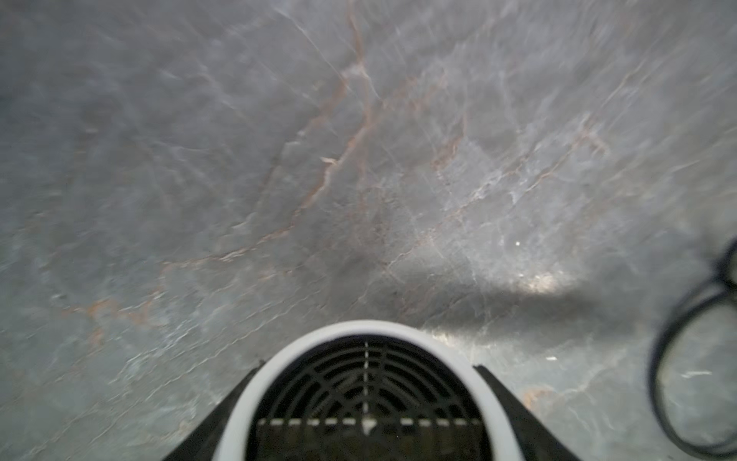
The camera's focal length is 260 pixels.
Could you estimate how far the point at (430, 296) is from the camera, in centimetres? approximately 14.4 centimetres
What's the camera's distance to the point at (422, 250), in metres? approximately 0.138 metres
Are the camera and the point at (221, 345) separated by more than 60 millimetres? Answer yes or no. yes
